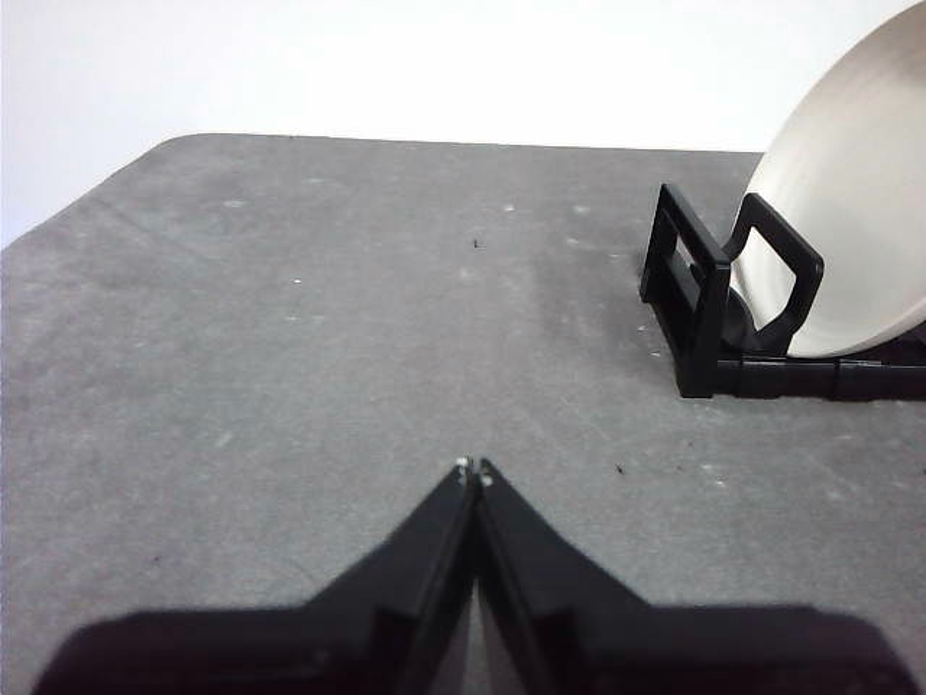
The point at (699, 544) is 0.0 cm above the work surface.
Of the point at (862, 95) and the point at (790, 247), the point at (862, 95) is higher.
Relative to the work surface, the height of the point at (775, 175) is 7.9 cm.
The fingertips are 11.7 cm off the work surface.
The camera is 21.1 cm above the work surface.
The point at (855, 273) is 5.5 cm above the work surface.
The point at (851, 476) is 0.0 cm above the work surface.
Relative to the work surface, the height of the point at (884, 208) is 8.7 cm.
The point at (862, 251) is 6.5 cm above the work surface.
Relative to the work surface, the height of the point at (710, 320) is 4.5 cm.
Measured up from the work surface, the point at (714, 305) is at 5.4 cm.
